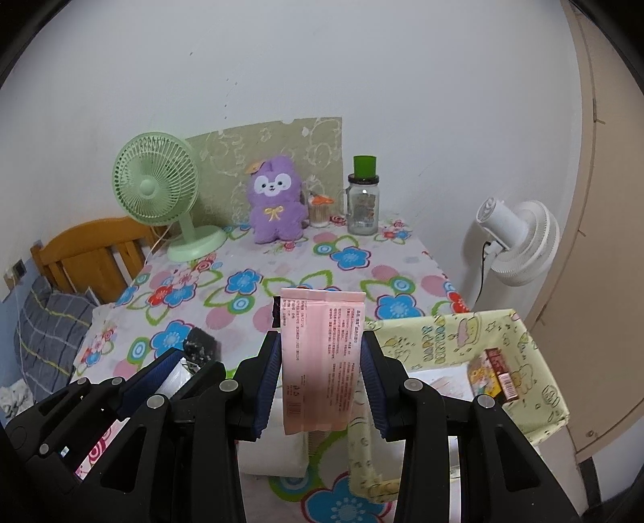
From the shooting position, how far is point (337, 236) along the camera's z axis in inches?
23.70

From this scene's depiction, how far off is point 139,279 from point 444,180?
2.995ft

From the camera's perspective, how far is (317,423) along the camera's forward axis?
0.414 ft

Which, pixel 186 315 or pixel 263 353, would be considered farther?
pixel 186 315

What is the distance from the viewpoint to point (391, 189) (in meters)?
0.681

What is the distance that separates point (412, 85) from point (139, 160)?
27.43 inches

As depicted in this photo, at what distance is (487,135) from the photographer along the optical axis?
56.5 centimetres

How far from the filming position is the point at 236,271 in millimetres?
505

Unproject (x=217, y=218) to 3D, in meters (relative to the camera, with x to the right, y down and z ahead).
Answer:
(-0.313, -0.175, 0.701)

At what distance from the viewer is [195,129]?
1.760 ft

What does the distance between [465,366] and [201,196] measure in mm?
755

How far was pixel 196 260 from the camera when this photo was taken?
56.0cm

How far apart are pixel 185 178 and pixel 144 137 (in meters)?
0.137

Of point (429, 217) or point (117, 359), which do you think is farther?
point (429, 217)

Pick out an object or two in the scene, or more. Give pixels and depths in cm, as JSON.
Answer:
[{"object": "yellow fabric basket", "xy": [519, 342], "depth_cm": 20.1}, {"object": "pink tissue pack", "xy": [320, 354], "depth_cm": 11.6}]

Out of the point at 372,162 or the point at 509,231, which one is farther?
the point at 509,231

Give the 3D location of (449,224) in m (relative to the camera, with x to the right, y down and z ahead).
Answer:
(0.439, -0.176, 0.750)

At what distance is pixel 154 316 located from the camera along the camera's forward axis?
1.305 ft
